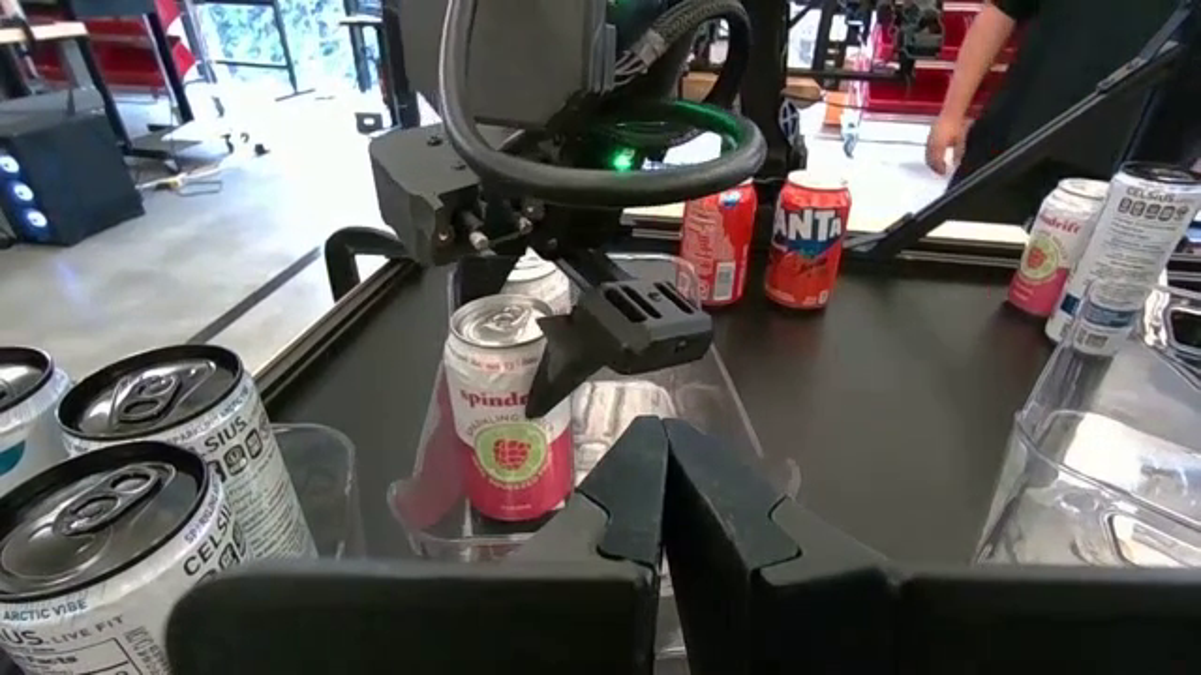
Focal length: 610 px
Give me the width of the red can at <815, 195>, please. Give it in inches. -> 2.5
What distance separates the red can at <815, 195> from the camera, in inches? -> 21.3
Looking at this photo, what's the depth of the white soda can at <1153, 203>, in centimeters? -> 46.4
